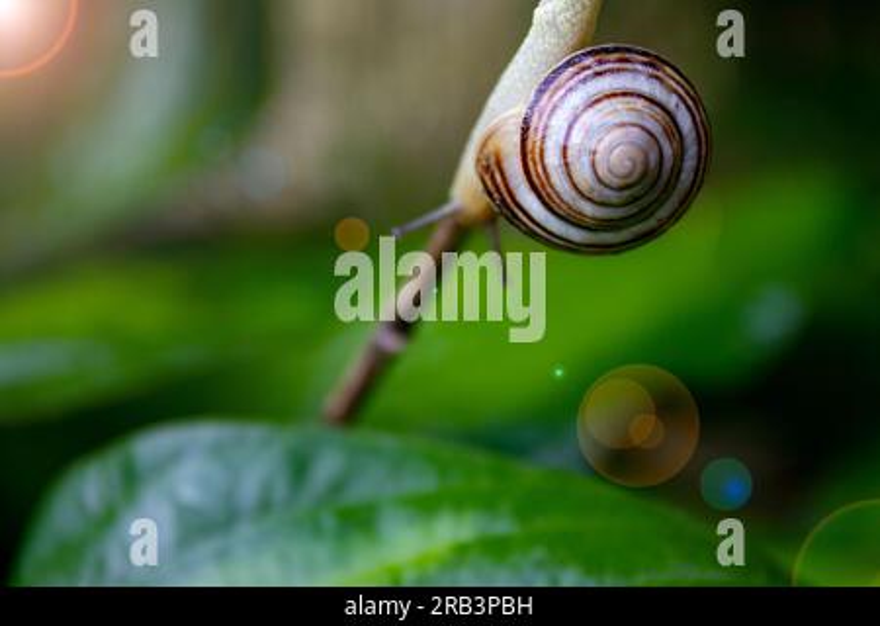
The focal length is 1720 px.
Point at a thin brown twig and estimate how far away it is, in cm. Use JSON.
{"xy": [390, 333], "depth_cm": 18.0}
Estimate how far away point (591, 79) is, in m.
0.145
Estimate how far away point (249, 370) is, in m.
0.261
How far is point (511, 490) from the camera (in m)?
0.181
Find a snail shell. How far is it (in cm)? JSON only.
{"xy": [599, 153], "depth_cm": 14.5}
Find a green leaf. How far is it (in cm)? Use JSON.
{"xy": [354, 517], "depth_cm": 18.4}
